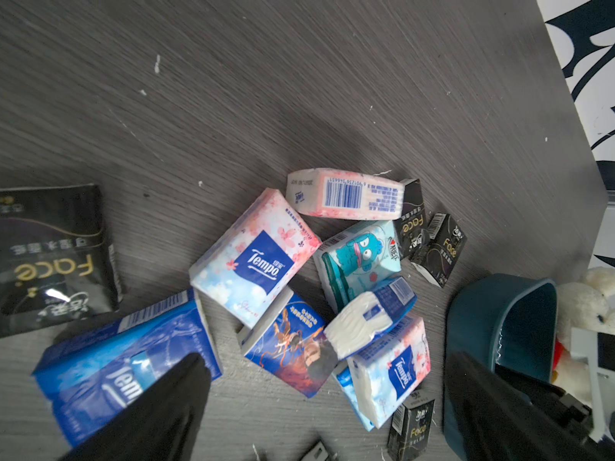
Say how the jaws should travel, in their own frame, to arrive at the blue packet at pixel (97, 370). (in mm) Reply in plain English. -> 113 mm left, 33 mm down and 22 mm forward.
I need the approach-axis distance from the fingertips to the black packet at pixel (35, 239). (in mm) Reply in plain English. -> About 39 mm along the axis.
Work out how far left or right the black packet at pixel (35, 239) is from the claw. (in mm) Reply in plain English. -> 130 mm left, more or less.
